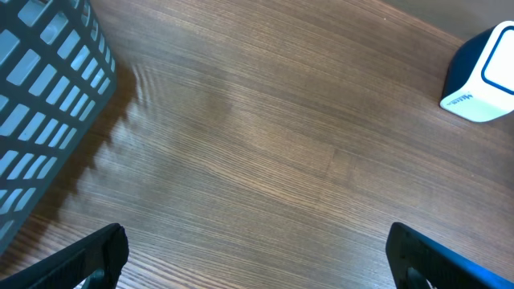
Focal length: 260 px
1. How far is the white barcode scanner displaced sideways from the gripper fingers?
31.9 cm right
